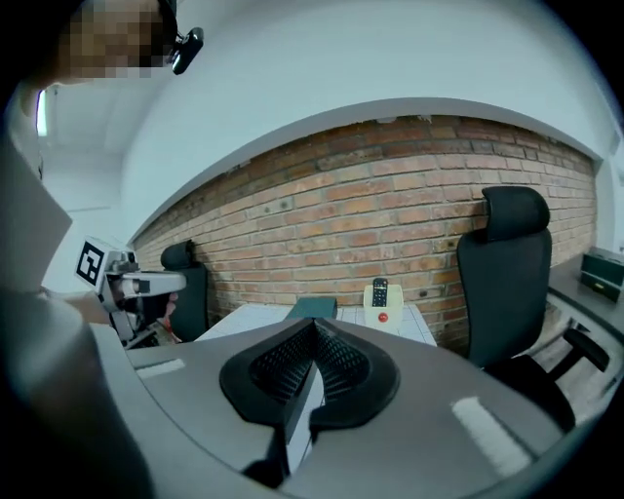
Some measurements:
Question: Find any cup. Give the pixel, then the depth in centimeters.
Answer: cup not visible

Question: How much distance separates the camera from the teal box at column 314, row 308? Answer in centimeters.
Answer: 48.2 cm

